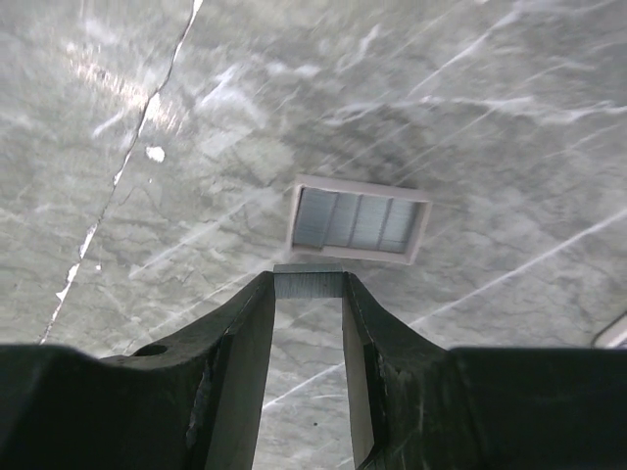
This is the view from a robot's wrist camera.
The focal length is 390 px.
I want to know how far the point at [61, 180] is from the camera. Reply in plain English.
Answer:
The depth of the point at [61, 180] is 15.0 centimeters.
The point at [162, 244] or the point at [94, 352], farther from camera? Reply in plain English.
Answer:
Of the point at [162, 244] and the point at [94, 352], the more remote from the camera is the point at [94, 352].
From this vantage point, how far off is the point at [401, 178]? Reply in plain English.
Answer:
The point at [401, 178] lies at roughly 16.1 centimeters from the camera.
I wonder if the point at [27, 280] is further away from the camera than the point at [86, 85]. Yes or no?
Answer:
yes
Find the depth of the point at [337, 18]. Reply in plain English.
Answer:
In camera coordinates, the point at [337, 18] has a depth of 13.1 centimeters.
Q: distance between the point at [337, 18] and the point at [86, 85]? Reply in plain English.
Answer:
The distance of the point at [337, 18] from the point at [86, 85] is about 9.1 centimeters.
